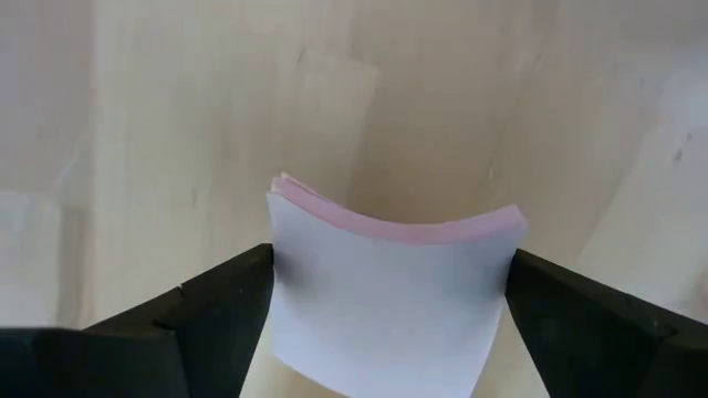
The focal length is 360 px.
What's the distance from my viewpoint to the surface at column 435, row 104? 12.3 centimetres
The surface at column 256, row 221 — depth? 14.2 centimetres
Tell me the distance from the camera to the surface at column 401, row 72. 11.9 centimetres
